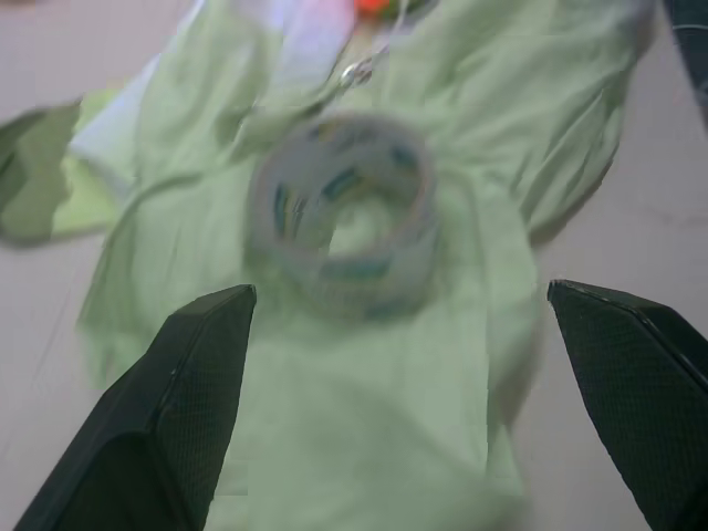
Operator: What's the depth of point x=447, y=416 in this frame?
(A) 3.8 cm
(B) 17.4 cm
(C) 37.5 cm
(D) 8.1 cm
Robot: (B) 17.4 cm
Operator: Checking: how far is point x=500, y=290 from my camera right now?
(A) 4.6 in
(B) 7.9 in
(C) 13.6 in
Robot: (B) 7.9 in
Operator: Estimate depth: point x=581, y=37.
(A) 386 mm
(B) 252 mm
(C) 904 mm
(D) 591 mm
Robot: (B) 252 mm
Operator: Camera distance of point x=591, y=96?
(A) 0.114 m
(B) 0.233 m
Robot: (B) 0.233 m
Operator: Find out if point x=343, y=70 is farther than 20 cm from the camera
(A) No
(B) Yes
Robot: (B) Yes
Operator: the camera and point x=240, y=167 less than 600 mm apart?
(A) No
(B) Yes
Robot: (B) Yes
